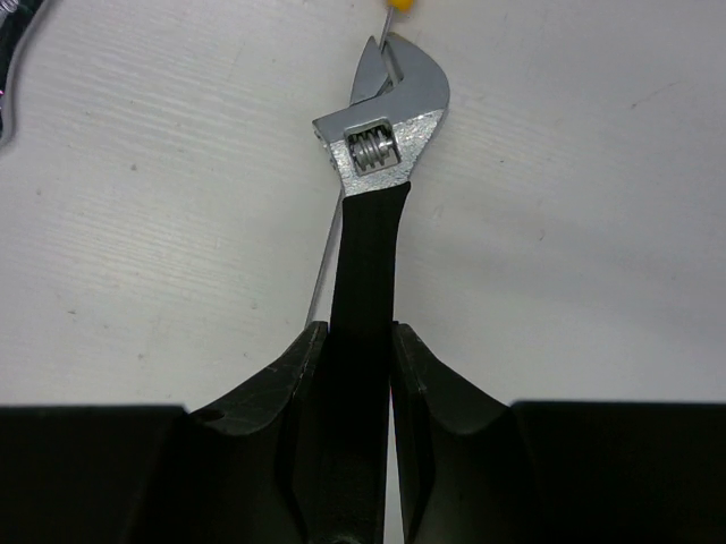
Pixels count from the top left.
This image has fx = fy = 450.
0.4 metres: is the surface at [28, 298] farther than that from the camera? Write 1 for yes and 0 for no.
0
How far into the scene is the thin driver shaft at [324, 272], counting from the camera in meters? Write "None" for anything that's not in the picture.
0.205
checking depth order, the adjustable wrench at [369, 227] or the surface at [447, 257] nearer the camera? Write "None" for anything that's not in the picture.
adjustable wrench at [369, 227]
